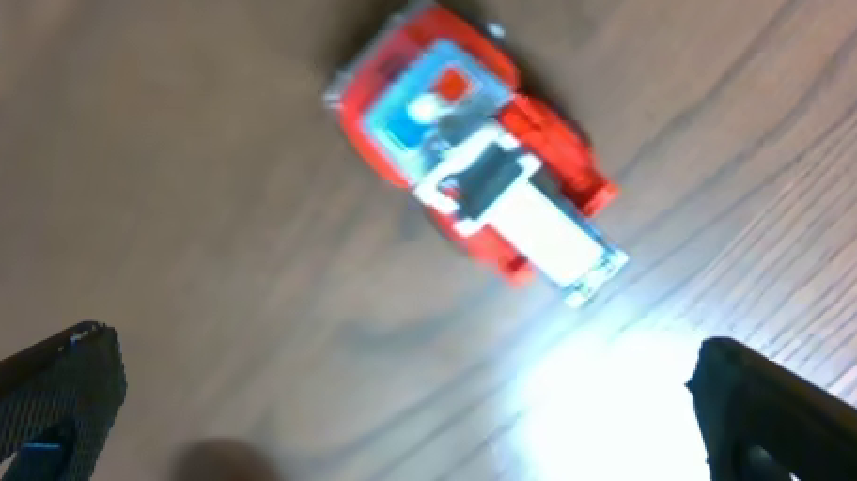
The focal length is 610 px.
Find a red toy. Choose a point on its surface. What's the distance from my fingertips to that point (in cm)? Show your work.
Where the fingertips would meet: at (400, 379), depth ≈ 9.5 cm
Red toy: at (455, 138), depth ≈ 17.8 cm
Forward = object depth − fingertip depth = 17.8 − 9.5 = 8.3 cm
Right of the fingertips ≈ 1.6 cm
Down from the fingertips ≈ -4.0 cm
Distance = √(forward² + right² + down²) = √(8.3² + 1.6² + (-4.0)²) = 9.4 cm
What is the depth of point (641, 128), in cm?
24.2
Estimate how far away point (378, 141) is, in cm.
18.9
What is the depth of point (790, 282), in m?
0.243
